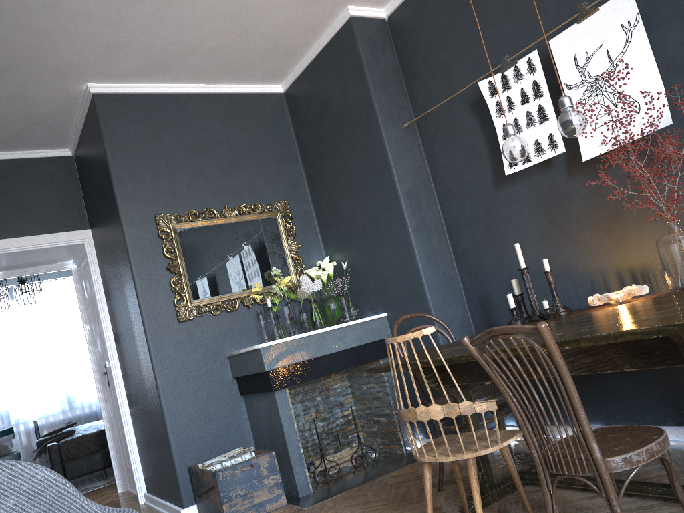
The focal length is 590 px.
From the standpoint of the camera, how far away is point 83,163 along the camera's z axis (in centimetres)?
476

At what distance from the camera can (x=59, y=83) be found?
3981 mm

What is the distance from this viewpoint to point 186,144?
438 centimetres

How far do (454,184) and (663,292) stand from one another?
1537 mm

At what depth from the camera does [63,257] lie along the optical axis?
5.48m

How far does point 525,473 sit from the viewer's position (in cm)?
279

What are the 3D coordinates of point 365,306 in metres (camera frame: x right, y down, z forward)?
(0.17, 0.30, 4.40)

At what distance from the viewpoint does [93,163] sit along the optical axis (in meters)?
4.47

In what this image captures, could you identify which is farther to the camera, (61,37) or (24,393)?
(24,393)

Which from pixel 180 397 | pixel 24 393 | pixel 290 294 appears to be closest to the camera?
pixel 180 397

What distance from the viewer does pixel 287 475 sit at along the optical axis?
3.73 meters

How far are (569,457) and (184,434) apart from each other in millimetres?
2859

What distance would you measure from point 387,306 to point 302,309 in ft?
2.39

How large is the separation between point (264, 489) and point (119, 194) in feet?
7.12

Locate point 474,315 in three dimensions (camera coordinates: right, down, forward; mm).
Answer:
(867, 325, 3875)

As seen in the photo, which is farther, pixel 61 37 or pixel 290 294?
pixel 290 294

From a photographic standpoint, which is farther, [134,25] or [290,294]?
[290,294]

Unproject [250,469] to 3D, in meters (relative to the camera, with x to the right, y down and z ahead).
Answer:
(-0.54, 1.19, 3.48)

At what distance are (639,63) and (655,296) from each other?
1036mm

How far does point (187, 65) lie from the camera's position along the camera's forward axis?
418 centimetres

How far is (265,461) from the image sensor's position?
11.6 ft

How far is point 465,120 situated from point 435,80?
38 cm

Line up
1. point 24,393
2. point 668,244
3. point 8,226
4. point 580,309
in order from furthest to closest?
point 24,393
point 8,226
point 580,309
point 668,244
